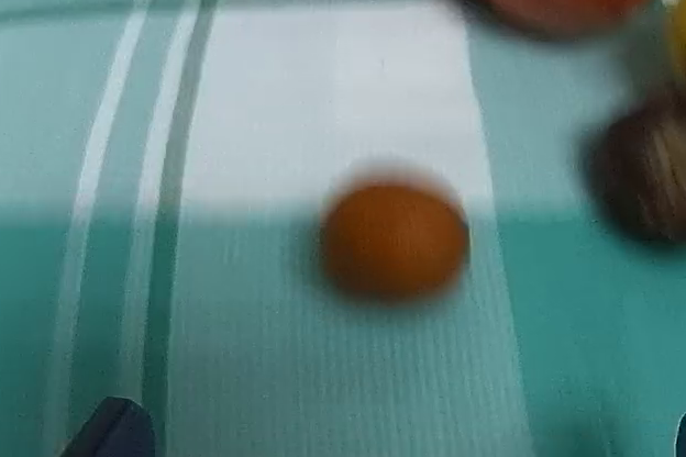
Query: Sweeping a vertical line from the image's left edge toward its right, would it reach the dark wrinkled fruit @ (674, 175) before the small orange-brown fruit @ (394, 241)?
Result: no
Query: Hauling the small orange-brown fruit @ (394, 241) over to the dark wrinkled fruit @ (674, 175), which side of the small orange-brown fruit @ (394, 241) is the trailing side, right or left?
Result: left
